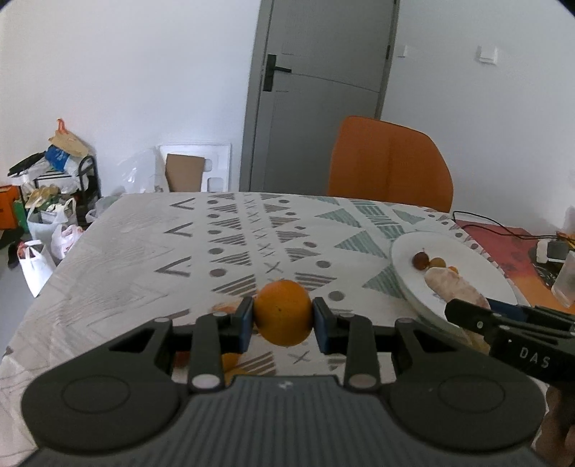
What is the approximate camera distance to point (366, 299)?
0.294 metres

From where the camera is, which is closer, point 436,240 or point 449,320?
point 449,320

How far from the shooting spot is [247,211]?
435 millimetres

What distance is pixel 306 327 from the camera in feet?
0.433

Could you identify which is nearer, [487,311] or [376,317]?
[487,311]

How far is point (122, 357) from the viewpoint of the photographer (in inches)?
2.42

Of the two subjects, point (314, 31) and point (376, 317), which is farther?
point (314, 31)

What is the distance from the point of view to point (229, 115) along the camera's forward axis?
1.481 metres

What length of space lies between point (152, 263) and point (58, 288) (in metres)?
0.129

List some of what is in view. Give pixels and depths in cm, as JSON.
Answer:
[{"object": "patterned desk", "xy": [144, 252], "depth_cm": 31.0}]

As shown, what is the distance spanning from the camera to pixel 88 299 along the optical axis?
225mm

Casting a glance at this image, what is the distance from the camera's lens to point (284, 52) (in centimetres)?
130.9

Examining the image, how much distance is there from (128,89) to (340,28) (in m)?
1.367

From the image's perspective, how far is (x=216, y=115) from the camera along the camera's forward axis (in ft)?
4.797

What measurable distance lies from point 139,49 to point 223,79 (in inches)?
23.29

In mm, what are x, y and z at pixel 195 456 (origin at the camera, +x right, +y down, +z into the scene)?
(-16, 40, 35)

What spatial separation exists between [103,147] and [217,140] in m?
0.790

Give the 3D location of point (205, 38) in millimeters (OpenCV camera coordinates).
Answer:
(-470, -1179, 1186)
